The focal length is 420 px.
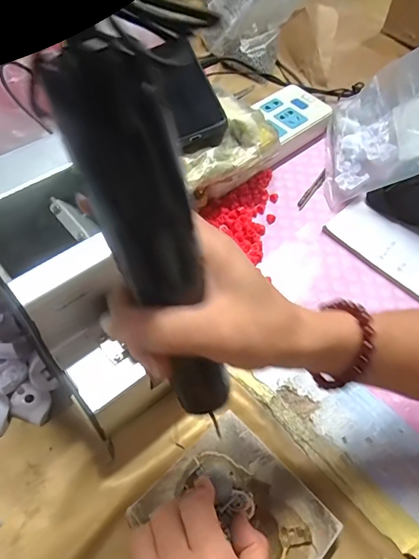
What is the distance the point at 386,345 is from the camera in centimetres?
23.5

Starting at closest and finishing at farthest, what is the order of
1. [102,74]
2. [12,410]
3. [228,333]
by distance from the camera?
1. [102,74]
2. [228,333]
3. [12,410]

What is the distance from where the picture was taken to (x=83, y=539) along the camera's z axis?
0.309m

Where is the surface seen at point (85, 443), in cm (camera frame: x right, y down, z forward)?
(-10.0, 13.2, 34.2)

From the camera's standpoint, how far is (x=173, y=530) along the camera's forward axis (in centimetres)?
25.1

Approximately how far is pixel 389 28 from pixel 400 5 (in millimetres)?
41

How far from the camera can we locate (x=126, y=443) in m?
0.346

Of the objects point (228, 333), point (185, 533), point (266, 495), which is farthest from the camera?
point (266, 495)

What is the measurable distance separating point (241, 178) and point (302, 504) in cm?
33.0

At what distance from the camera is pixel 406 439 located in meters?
0.365

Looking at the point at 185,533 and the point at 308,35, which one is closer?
the point at 185,533

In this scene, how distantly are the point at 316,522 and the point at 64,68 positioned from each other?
12.60 inches

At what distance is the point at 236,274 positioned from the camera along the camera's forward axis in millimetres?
202

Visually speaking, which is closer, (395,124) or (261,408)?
(261,408)

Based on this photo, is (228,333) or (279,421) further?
(279,421)

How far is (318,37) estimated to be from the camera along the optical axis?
68.9 centimetres

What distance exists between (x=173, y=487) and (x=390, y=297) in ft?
0.959

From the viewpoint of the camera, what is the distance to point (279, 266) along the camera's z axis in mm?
462

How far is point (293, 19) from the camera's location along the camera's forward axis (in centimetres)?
72.3

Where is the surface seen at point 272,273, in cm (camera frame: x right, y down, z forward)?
(6.7, -0.7, 45.6)

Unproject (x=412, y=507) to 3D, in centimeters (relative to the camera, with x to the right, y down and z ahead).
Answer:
(16.2, 18.2, 33.8)

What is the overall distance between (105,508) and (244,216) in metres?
0.319

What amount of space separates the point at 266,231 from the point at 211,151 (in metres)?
0.110
